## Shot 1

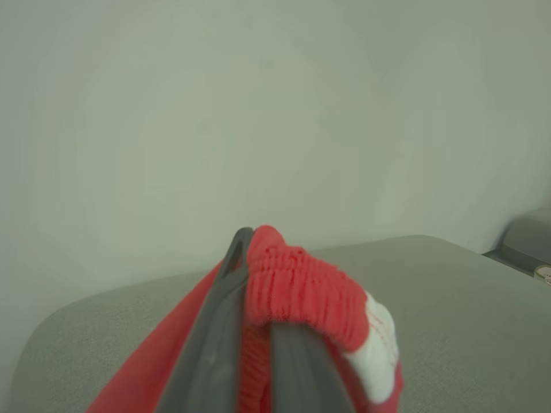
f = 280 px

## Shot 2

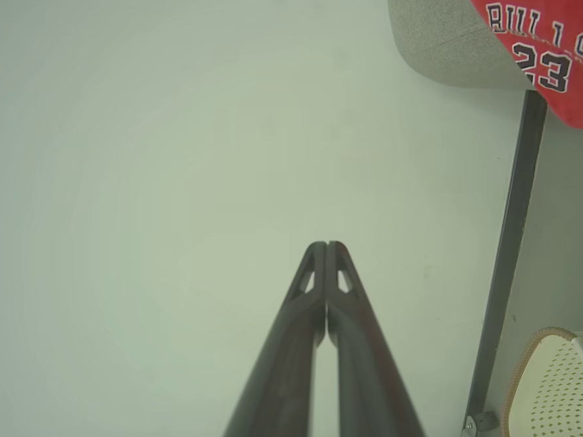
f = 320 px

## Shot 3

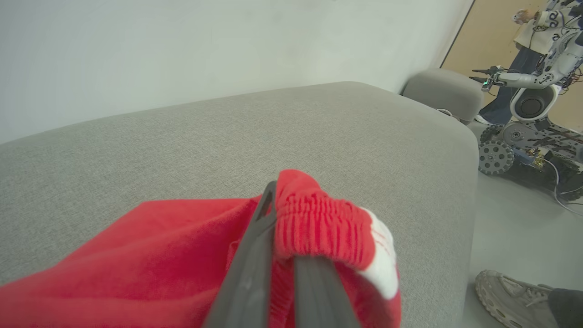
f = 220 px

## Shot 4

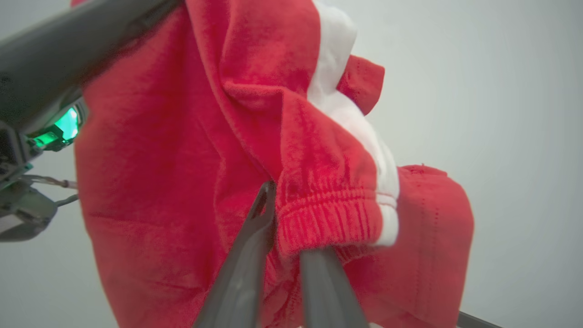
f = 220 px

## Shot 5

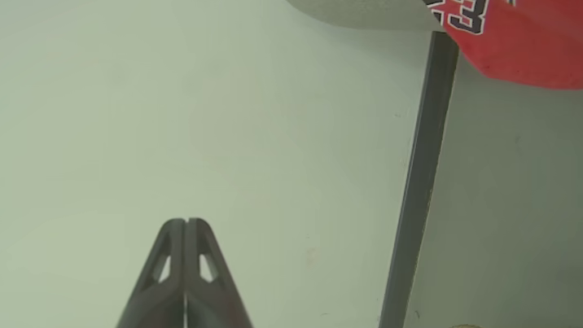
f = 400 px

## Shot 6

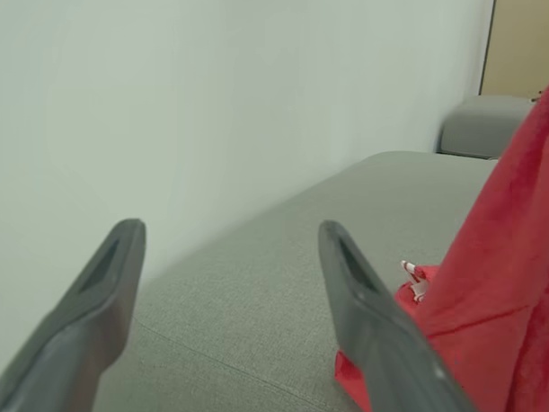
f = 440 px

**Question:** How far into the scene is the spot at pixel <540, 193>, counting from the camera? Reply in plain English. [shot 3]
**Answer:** Around 1154 mm.

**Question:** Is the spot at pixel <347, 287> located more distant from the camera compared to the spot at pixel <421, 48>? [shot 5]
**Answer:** yep

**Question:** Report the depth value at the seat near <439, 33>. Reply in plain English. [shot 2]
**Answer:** About 303 mm from the camera.

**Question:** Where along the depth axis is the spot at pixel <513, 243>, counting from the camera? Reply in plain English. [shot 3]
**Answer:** 785 mm from the camera.

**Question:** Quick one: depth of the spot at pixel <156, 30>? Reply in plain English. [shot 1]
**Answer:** 379 mm, roughly.

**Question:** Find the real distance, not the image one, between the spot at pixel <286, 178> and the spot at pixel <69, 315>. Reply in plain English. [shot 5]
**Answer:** Roughly 439 mm.

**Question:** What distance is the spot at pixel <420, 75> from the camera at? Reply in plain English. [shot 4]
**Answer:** I'd say 414 mm.

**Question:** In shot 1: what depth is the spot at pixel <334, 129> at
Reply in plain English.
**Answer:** Somewhere near 589 mm.

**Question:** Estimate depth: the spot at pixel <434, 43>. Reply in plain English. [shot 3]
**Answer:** Maybe 1249 mm.

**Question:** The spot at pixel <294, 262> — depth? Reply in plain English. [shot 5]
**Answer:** Around 726 mm.

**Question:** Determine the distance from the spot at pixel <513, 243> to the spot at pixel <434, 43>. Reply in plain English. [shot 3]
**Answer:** Best guess: 1108 mm.

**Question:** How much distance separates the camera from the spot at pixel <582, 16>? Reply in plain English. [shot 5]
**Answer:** Its depth is about 179 mm.

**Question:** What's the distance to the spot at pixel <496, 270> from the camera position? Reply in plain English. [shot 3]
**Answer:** Maybe 664 mm.

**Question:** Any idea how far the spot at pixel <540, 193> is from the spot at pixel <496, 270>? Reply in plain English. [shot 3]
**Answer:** Approximately 898 mm.

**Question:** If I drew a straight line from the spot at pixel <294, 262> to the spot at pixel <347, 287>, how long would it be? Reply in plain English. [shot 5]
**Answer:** It comes to 132 mm.

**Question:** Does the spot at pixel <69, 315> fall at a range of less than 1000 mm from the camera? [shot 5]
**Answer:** yep

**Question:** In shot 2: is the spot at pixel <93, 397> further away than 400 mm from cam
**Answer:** yep

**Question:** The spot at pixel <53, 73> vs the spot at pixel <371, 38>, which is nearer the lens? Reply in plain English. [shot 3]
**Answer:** The spot at pixel <53, 73> is closer to the camera.

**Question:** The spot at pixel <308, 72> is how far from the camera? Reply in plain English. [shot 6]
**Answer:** I'd say 912 mm.

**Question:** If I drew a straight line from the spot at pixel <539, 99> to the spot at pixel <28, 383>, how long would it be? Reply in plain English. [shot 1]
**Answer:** Roughly 1408 mm.

